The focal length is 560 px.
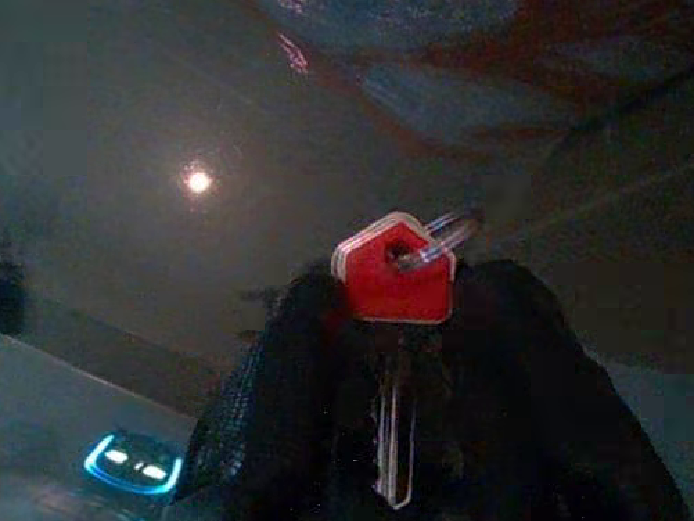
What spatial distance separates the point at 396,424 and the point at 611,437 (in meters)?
0.04

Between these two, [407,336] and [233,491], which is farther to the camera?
[407,336]

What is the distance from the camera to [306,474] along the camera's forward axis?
0.06 m

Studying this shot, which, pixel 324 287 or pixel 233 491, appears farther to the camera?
pixel 324 287

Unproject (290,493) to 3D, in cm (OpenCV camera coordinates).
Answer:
(-0.6, 2.5, 6.2)

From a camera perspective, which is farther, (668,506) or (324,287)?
(324,287)

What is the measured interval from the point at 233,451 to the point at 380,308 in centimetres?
3.8

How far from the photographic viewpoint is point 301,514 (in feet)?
0.20

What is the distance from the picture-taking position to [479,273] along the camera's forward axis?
0.09m

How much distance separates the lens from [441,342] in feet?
0.31

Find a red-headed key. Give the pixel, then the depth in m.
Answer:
[394, 272], 0.092 m

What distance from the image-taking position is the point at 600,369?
72 mm

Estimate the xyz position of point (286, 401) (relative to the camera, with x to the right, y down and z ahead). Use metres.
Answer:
(-0.007, 0.017, 0.068)

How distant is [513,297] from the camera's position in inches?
3.19

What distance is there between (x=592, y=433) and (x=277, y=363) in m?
0.04

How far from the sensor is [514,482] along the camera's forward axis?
6.5 cm

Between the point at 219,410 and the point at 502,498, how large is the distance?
35 mm

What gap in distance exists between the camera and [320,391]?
0.07 metres
